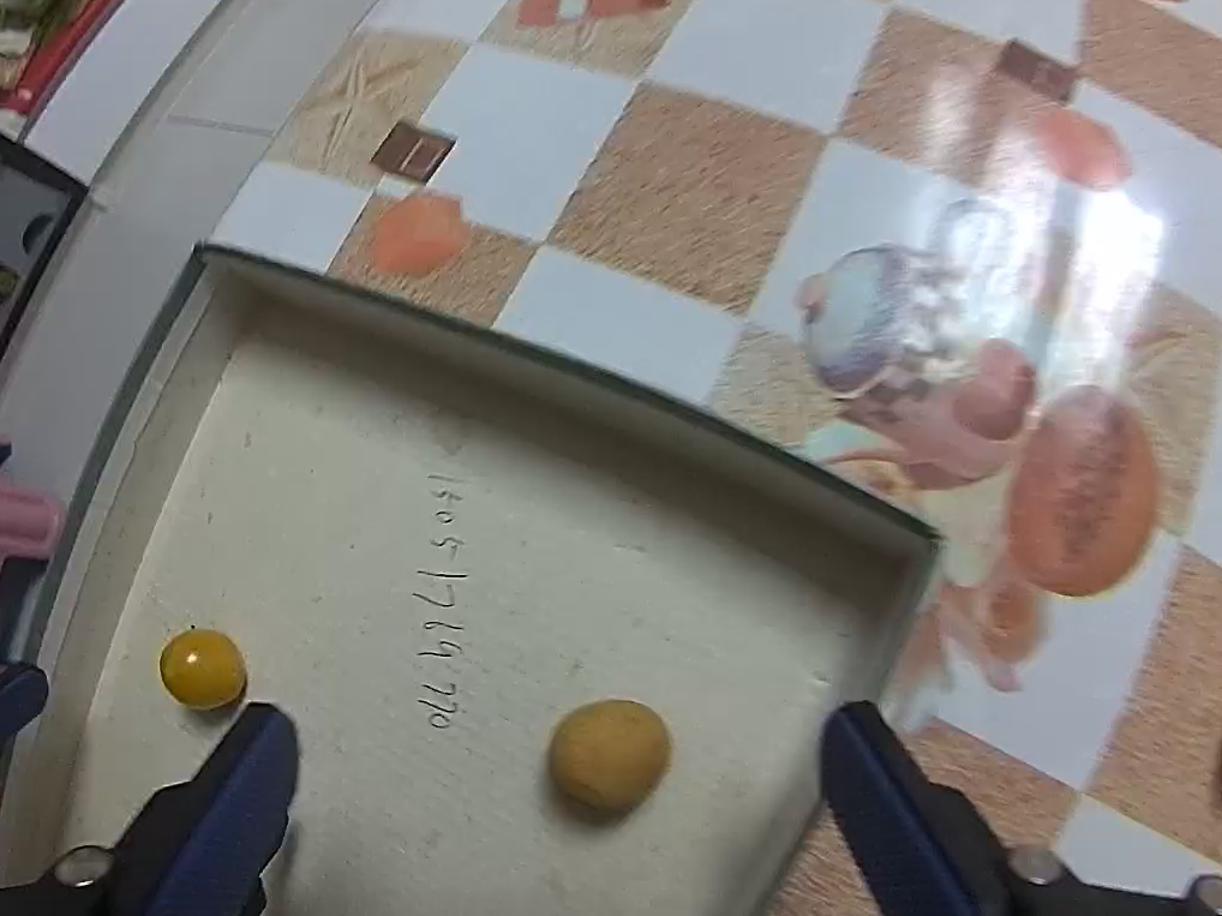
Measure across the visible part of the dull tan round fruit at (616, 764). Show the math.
Physical span ~ 2.4 cm
Edges: (557, 724), (653, 790)
Apparent span = sqrt((653 - 557)**2 + (790 - 724)**2) = 116 px
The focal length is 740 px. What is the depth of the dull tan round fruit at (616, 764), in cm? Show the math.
Depth = focal length * physical span / apparent span = 740 * 2.4 / 116 = 15.3 cm
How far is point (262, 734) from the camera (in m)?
0.10
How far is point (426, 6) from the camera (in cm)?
22.7
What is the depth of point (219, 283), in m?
0.20
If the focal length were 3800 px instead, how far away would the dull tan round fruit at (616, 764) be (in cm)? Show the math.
Depth = focal length * physical span / apparent span = 3800 * 2.4 / 116 = 78.6 cm
